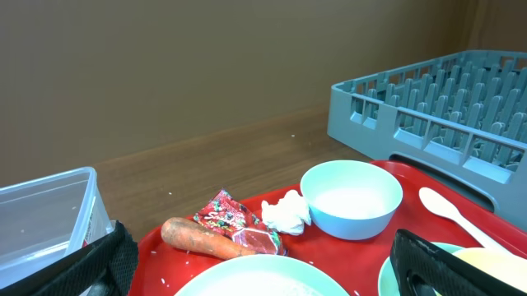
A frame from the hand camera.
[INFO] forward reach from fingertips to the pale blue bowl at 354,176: 24.8 cm
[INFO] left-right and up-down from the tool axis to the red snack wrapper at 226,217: left 4.9 cm and down 15.9 cm
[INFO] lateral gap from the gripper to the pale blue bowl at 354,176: right 12.7 cm
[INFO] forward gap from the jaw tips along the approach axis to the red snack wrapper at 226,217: 19.9 cm
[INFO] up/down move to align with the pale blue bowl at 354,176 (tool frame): down 12.7 cm
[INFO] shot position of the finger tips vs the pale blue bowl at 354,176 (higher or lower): lower
